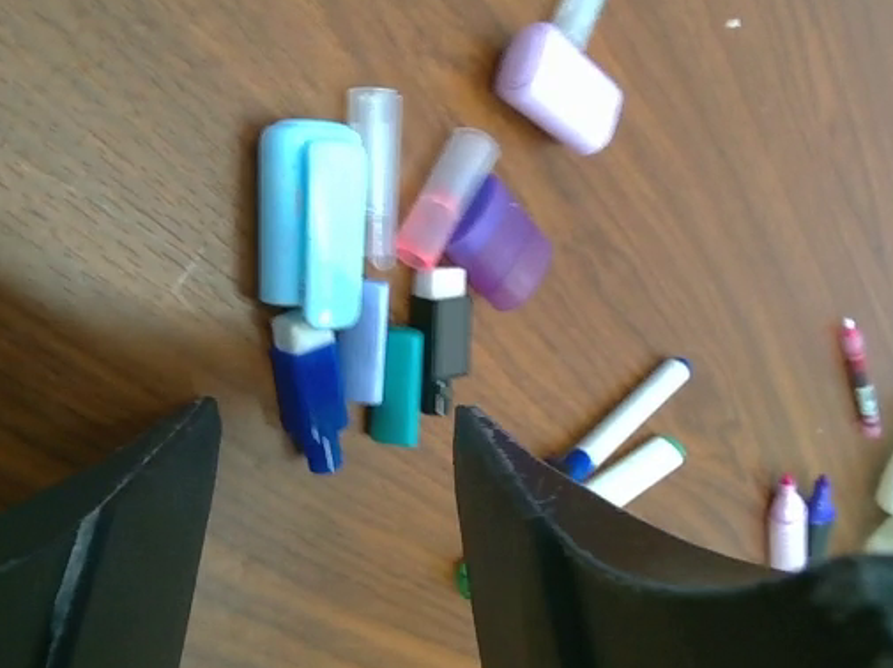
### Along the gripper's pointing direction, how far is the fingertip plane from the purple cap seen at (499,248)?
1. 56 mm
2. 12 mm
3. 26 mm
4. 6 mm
1

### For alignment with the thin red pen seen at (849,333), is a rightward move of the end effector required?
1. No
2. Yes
2

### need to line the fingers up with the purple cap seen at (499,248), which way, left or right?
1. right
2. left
1

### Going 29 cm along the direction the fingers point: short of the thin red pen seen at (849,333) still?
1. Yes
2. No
2

